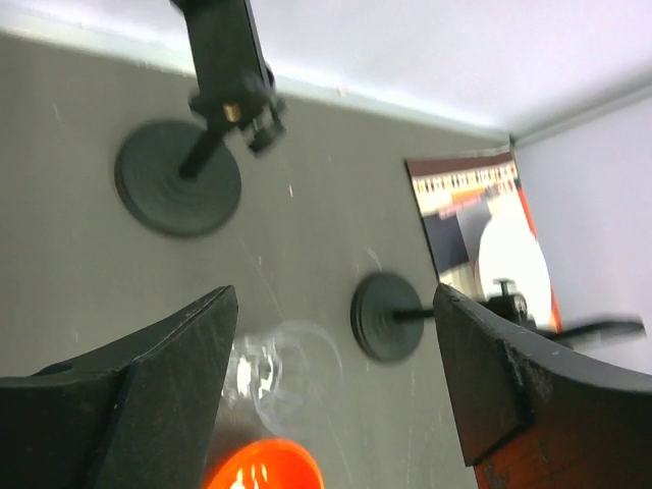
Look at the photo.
**Question:** Is point column 142, row 67 nearer the camera than point column 604, row 337, or is it the reverse?
**Answer:** Point column 604, row 337.

**Question:** Which is nearer to the camera, would you say: point column 268, row 258 or point column 115, row 179?
**Answer:** Point column 115, row 179.

**Question:** closer one? point column 94, row 127 / point column 455, row 188
**Answer:** Point column 94, row 127.

**Question:** is the camera less than 100 cm away from point column 465, row 249
Write 1 for yes and 0 for no.
**Answer:** 1

**Question:** How far are point column 465, row 249 and point column 268, row 258 from each other? Measure in centimeters.
**Answer:** Roughly 34.4 cm.

